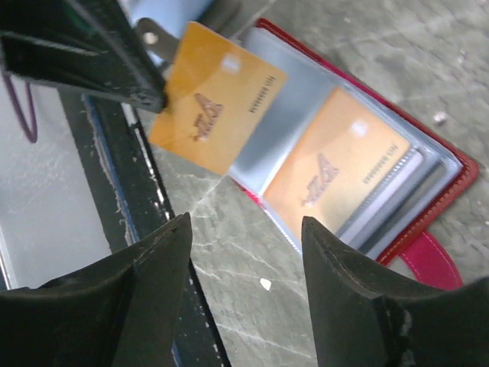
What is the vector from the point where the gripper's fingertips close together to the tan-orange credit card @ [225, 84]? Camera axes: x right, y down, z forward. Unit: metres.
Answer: (-0.011, -0.070, 0.024)
